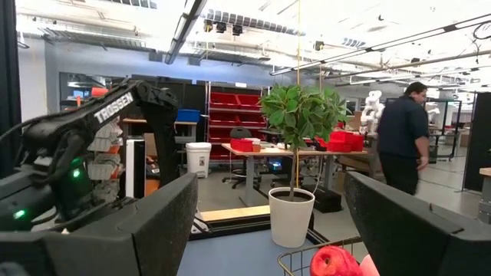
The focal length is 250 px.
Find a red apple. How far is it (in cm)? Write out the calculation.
Pixel: (333, 263)
Edges: (311, 260), (355, 260)
Apparent size = 355 - 311 = 44 px
Real size ≈ 7.0 cm
Depth = focal length * real size / apparent size = 250 * 7.0 / 44 = 39.8 cm
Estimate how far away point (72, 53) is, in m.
4.667
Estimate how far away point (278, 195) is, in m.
0.722
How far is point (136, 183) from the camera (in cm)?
223.6
